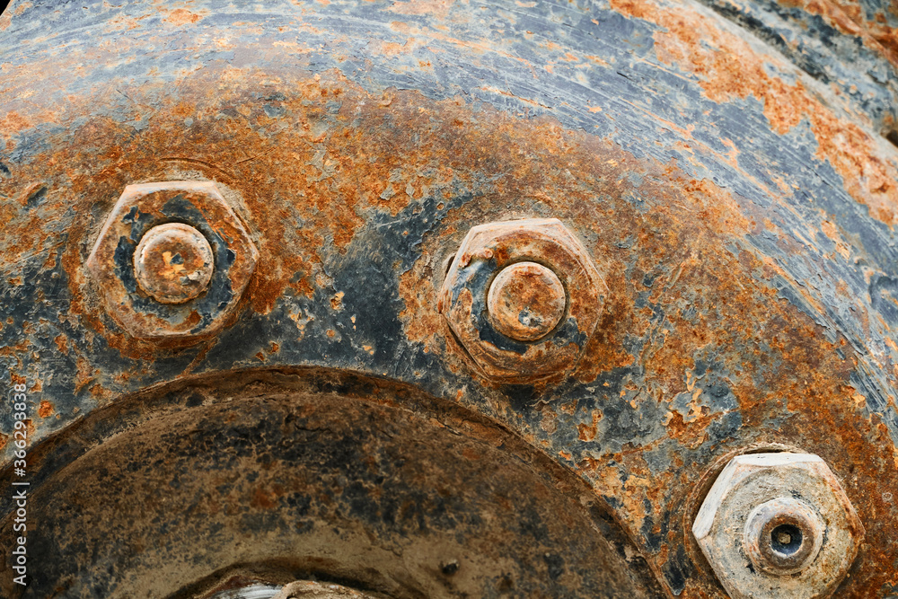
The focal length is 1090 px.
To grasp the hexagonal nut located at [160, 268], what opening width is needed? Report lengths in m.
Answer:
0.03 meters
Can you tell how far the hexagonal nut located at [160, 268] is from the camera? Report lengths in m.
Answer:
0.22 meters
